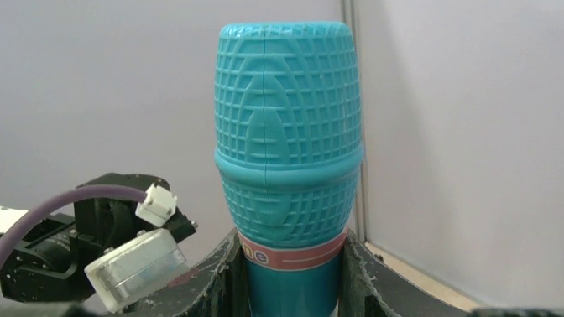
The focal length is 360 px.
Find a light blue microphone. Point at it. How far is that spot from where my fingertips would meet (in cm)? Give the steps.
Where the fingertips would meet: at (296, 236), depth: about 14.9 cm
Light blue microphone: at (289, 153), depth: about 9.3 cm
Forward = object depth - fingertip depth = 9.3 - 14.9 = -5.6 cm
Right of the fingertips: about 0.0 cm
Down from the fingertips: about -2.9 cm
Straight-line distance = sqrt(forward^2 + right^2 + down^2) = sqrt((-5.6)^2 + 0.0^2 + (-2.9)^2) = 6.3 cm
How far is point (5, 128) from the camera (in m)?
0.609
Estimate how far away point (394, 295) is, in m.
0.082
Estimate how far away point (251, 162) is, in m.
0.095
